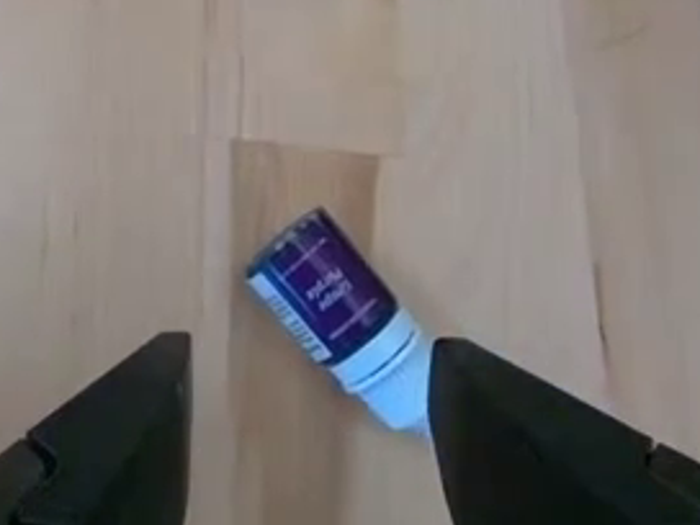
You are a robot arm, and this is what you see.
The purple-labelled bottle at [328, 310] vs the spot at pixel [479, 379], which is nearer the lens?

spot at pixel [479, 379]

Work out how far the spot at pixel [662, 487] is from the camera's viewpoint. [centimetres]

7.1

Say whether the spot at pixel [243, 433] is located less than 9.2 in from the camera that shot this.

Yes.

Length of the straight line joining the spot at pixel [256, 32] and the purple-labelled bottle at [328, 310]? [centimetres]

6.2

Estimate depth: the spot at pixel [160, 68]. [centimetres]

15.9

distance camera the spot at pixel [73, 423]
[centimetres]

7.5

